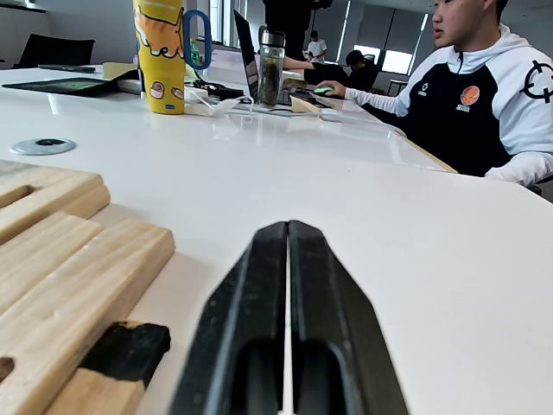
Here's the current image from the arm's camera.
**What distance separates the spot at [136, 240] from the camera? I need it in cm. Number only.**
14.4

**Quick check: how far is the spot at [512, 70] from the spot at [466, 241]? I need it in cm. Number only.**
82.2

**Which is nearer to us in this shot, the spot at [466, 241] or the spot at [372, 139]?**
spot at [466, 241]

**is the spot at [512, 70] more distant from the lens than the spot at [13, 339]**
Yes.

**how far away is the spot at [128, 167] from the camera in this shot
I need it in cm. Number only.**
27.7

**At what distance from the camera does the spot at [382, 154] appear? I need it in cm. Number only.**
47.0

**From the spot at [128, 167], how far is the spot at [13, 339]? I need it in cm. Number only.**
22.1

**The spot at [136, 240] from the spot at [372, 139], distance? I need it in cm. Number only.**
55.1

